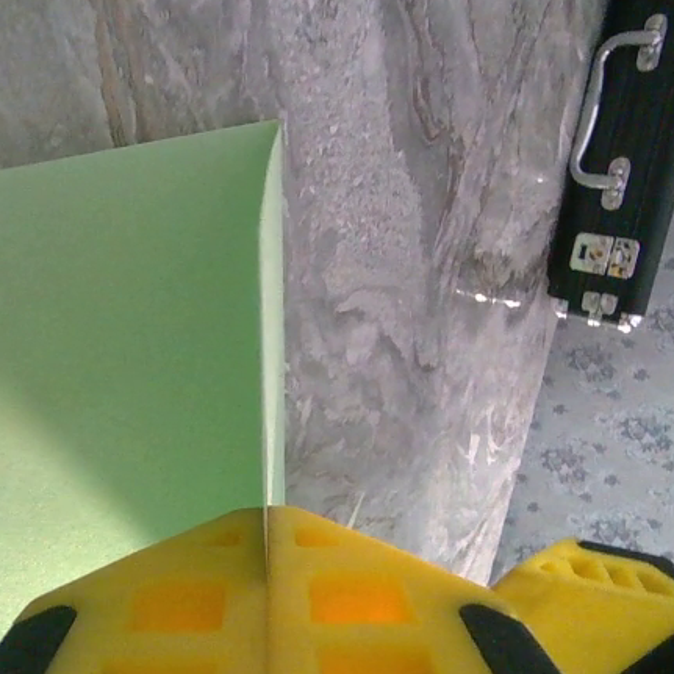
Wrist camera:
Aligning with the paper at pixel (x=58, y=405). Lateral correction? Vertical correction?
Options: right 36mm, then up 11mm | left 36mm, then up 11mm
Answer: left 36mm, then up 11mm
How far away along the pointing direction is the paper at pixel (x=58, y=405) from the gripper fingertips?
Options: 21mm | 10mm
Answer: 21mm
